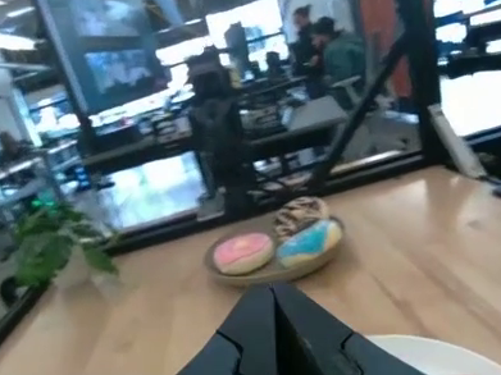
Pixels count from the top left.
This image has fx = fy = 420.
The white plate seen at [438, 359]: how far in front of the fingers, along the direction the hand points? About 15.2 cm, forward only.
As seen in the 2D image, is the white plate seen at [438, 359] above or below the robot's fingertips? In the 2D image, the white plate seen at [438, 359] is below the robot's fingertips.
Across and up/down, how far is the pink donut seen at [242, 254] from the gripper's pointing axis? In the gripper's own frame, pointing the fingers straight at the pink donut seen at [242, 254] calls for a shift of 0.8 cm right and 16.4 cm down.
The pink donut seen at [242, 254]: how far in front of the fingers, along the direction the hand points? About 38.6 cm, forward only.
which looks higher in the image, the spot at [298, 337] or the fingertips In the image, the fingertips appear higher than the spot at [298, 337].
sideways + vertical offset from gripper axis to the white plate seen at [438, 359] The gripper should go 14.4 cm right and 14.2 cm down.
